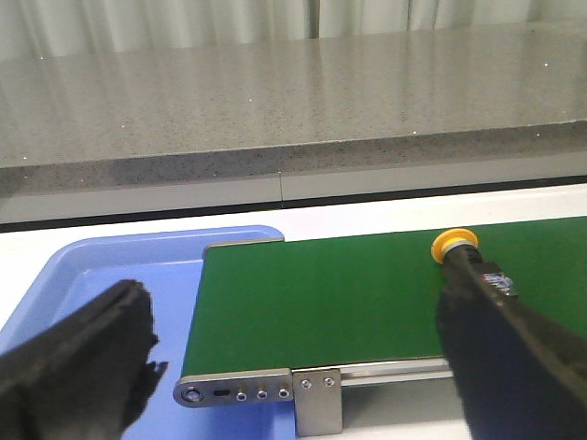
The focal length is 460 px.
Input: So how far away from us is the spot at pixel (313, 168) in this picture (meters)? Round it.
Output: around 0.60 m
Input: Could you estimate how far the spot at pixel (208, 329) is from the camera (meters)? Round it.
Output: around 0.36 m
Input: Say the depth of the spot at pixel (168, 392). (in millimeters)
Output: around 393 mm
